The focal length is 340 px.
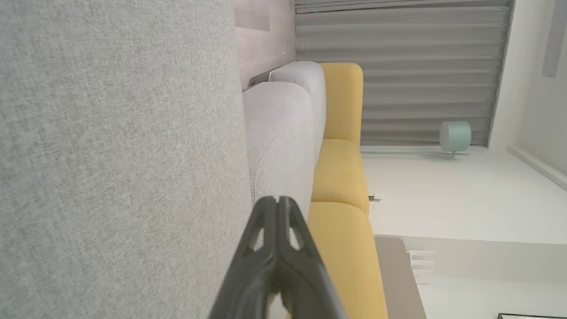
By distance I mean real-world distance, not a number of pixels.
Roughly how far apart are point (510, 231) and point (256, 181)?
2.029 meters

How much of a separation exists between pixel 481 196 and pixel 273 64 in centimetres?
180.7

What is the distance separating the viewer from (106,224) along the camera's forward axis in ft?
0.494

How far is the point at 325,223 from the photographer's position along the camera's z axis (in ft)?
5.144

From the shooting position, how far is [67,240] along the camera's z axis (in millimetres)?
130

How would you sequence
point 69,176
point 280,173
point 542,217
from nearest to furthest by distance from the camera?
1. point 69,176
2. point 280,173
3. point 542,217

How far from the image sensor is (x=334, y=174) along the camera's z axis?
2079 millimetres

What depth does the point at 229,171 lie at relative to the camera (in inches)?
12.45

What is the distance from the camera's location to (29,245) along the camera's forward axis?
114 mm

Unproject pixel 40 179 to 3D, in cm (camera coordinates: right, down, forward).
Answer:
(-9.0, 0.7, 11.9)

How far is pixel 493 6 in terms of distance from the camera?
3.176 metres

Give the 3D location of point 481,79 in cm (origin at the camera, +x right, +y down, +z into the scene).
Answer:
(197.5, -79.3, 340.2)

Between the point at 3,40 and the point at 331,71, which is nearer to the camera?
the point at 3,40

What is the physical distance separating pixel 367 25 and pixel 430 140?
1.381 meters

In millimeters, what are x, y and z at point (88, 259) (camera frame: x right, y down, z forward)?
(-85, 44, 140)

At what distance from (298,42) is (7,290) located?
362.4cm

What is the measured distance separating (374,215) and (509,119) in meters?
2.173

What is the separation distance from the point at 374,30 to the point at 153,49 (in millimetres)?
3538

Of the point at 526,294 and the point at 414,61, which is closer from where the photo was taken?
the point at 526,294

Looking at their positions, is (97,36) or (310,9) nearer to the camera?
(97,36)

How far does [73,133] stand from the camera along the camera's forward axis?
134mm

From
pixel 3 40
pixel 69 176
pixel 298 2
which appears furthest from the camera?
pixel 298 2

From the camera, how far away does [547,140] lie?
3.002 m
